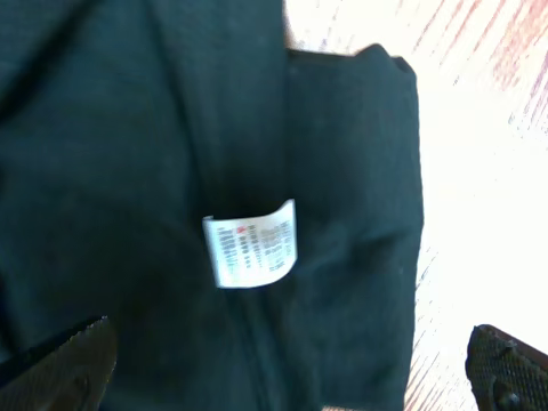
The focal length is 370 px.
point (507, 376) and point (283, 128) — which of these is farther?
point (283, 128)

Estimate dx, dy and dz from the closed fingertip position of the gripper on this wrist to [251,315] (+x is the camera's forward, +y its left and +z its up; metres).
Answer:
(0.070, 0.014, -0.015)

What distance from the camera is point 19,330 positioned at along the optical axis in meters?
0.164

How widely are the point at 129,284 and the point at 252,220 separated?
74 millimetres

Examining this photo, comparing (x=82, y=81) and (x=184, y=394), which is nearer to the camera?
(x=82, y=81)

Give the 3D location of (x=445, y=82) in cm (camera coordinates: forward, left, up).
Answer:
(15.3, -7.3, 5.2)

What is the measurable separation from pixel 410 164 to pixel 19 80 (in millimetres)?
159

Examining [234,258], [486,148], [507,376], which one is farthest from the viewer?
[486,148]

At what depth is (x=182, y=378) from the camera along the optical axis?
170mm

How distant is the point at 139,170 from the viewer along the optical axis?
0.509ft

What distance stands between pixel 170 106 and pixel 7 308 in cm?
11.1

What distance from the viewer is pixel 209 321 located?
6.55 inches

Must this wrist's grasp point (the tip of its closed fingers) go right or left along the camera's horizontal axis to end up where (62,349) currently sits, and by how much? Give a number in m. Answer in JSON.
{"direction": "left", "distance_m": 0.047}

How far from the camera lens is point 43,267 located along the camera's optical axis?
0.161 meters

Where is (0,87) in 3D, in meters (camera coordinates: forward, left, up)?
(0.144, 0.103, 0.045)

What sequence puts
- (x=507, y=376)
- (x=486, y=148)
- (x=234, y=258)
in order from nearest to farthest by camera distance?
(x=507, y=376) → (x=234, y=258) → (x=486, y=148)

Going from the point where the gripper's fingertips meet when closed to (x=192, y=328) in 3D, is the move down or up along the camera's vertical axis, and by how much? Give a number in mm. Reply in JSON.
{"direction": "down", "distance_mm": 20}

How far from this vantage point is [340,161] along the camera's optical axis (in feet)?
0.498

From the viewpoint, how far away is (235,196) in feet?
0.501

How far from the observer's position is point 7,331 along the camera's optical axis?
164 millimetres

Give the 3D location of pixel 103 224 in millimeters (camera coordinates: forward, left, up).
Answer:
(159, 72, -8)

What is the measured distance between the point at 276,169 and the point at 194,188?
35 mm

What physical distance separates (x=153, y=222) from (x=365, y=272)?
3.71 inches

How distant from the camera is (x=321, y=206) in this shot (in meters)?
0.155

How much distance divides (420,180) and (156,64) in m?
0.120

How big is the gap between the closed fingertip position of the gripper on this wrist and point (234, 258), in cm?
4.3

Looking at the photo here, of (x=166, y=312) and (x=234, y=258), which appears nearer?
(x=234, y=258)
